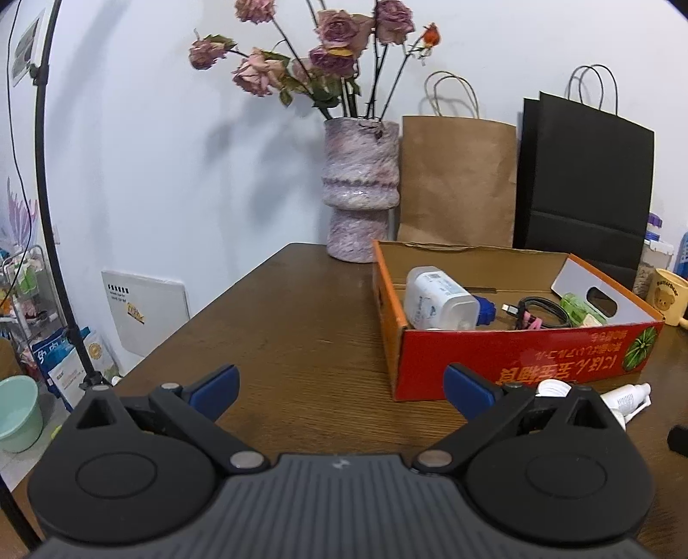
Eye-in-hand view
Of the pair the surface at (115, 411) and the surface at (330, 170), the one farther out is the surface at (330, 170).
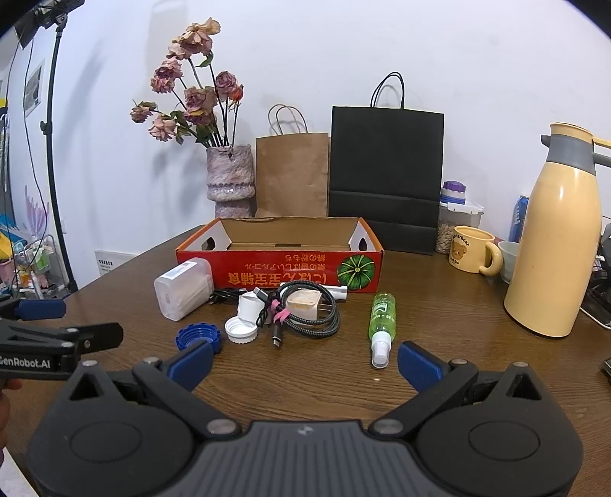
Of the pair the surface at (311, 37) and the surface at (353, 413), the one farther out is the surface at (311, 37).
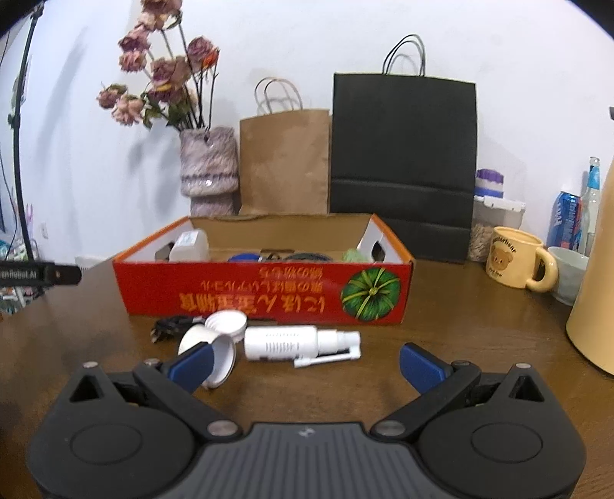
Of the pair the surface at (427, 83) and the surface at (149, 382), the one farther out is the surface at (427, 83).
